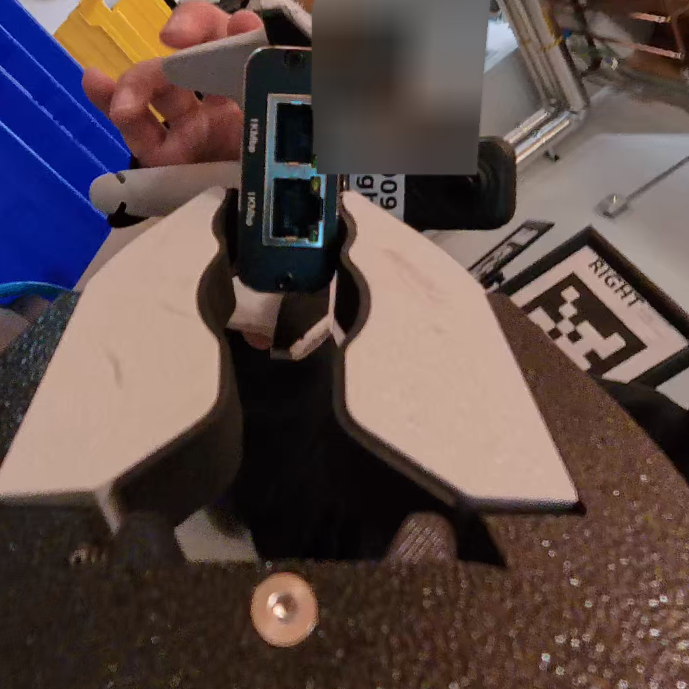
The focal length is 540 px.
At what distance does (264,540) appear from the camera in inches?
17.86

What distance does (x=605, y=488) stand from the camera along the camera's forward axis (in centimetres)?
7.1

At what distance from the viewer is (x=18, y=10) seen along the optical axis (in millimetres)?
379

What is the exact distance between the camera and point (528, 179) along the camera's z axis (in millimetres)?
4098

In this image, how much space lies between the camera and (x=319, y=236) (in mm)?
113

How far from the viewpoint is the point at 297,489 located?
431 mm

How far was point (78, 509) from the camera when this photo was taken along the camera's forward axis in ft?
0.21

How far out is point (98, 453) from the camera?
68 millimetres

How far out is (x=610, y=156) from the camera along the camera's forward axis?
3.77m

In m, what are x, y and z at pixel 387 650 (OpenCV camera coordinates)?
(0.003, 0.025, 0.053)

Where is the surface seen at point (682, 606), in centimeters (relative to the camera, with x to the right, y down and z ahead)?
(3.2, 2.4, 6.3)

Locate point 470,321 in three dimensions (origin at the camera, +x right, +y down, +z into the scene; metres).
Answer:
(0.020, -0.005, 0.091)
